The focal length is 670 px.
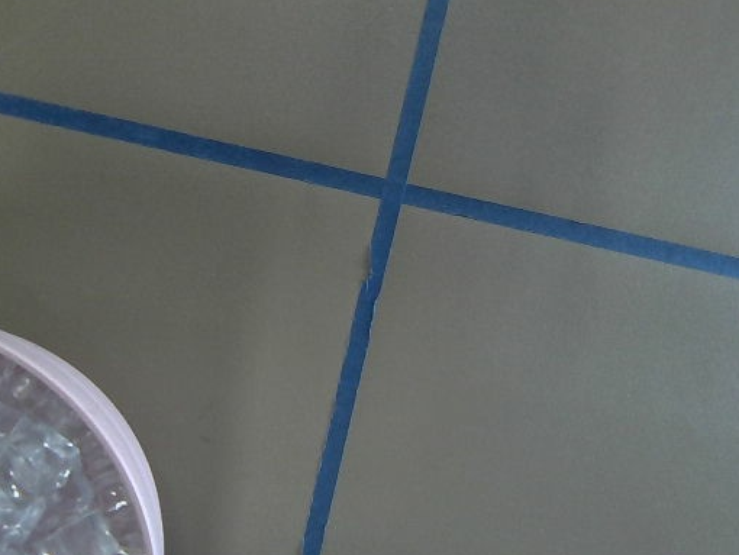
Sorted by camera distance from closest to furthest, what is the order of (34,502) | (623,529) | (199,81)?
1. (34,502)
2. (199,81)
3. (623,529)

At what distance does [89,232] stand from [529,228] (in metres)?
0.21

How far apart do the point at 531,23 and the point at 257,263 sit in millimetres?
173

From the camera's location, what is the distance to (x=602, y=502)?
0.34 m

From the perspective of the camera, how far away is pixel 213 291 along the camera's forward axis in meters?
0.32

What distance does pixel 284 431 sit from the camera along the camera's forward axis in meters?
0.33

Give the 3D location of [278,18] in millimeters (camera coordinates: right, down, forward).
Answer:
(-43, -123, 318)

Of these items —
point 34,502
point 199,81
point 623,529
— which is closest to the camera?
point 34,502

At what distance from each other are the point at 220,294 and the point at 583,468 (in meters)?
0.20

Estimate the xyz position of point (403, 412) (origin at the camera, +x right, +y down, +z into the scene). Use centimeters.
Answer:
(1.7, 6.7, 33.0)

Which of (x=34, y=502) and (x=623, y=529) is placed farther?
(x=623, y=529)

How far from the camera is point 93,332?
1.054ft

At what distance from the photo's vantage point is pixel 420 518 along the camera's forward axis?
33.3 cm

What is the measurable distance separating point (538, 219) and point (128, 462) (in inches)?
8.44

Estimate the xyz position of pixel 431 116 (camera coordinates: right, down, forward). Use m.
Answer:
(0.029, -0.077, 0.324)

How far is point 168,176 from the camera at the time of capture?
12.56 inches

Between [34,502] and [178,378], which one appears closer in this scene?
[34,502]

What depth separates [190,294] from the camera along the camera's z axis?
0.32m

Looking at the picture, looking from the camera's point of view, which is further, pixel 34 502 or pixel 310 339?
pixel 310 339

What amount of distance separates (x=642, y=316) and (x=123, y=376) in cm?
25.6

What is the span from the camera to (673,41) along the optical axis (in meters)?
0.33

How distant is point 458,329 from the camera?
1.082 feet

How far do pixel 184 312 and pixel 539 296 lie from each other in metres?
0.17
